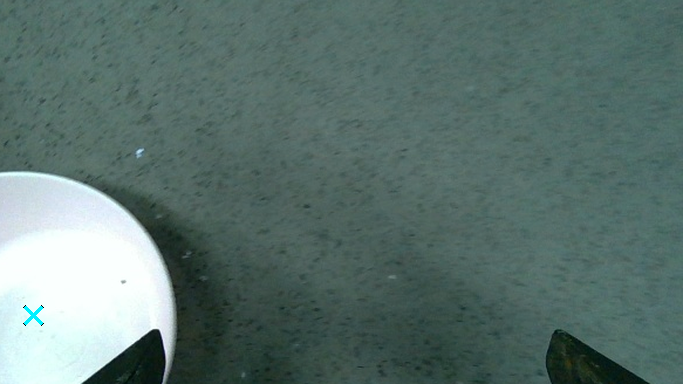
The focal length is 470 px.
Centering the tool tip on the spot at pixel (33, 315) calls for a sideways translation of 132mm to the left.
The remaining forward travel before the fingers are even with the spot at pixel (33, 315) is 86mm.
